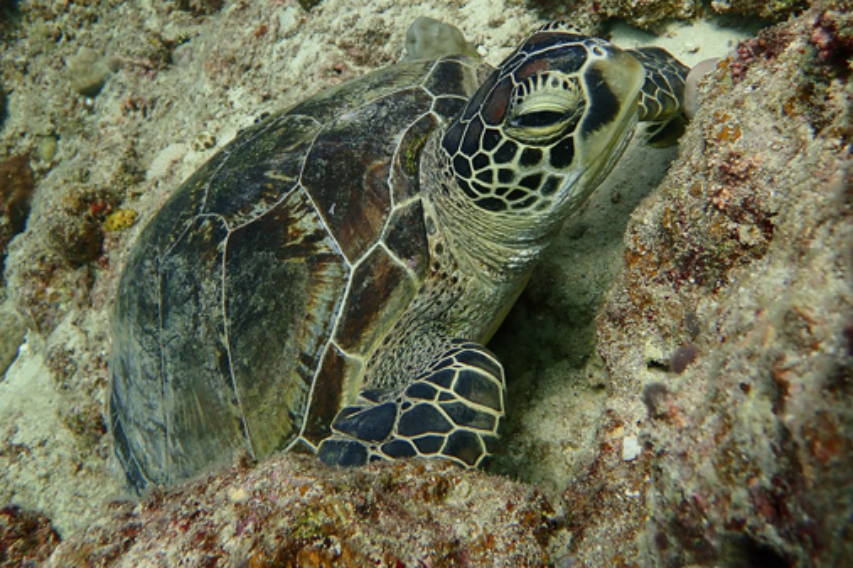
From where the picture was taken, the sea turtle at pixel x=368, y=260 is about 37.2 cm away.
